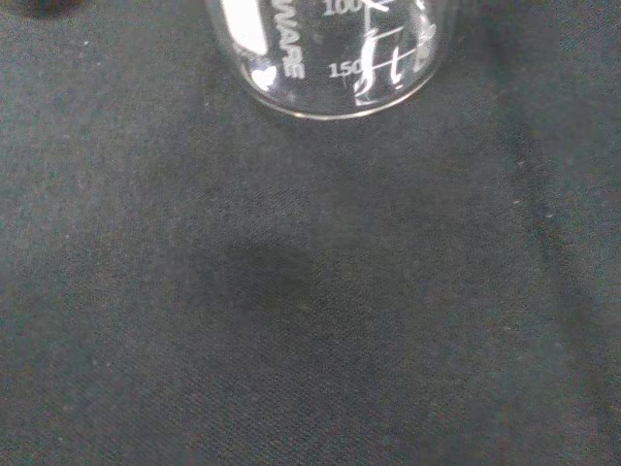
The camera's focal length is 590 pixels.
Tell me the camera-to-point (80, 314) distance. 5.4 inches.
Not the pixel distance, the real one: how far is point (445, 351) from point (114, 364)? 2.8 inches.
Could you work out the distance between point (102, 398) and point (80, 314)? 0.8 inches.
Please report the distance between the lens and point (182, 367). 5.1 inches.
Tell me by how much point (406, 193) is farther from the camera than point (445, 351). 0.8 inches.
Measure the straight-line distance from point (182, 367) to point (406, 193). 2.6 inches.
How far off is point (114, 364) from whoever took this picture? 5.1 inches.
